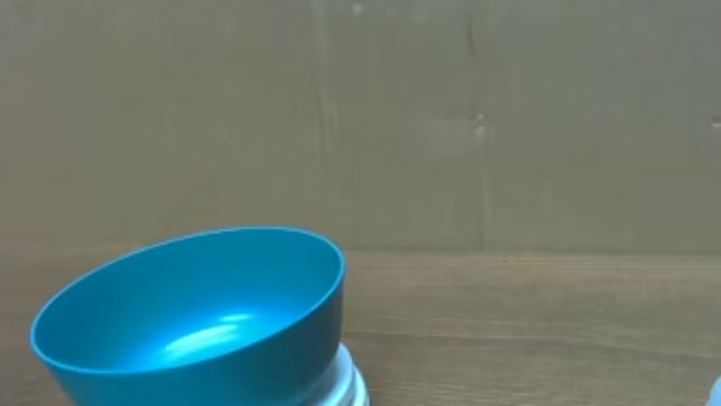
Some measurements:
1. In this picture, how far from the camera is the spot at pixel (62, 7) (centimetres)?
It's about 73.8 centimetres away.
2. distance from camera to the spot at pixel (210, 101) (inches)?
The spot at pixel (210, 101) sits about 27.8 inches away.
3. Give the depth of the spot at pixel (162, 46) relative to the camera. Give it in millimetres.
About 707 millimetres from the camera.
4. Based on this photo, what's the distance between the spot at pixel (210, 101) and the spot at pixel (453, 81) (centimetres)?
About 24.2 centimetres apart.
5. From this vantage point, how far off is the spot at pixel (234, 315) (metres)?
Its depth is about 0.470 metres.
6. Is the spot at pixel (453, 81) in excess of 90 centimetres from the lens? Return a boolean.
False
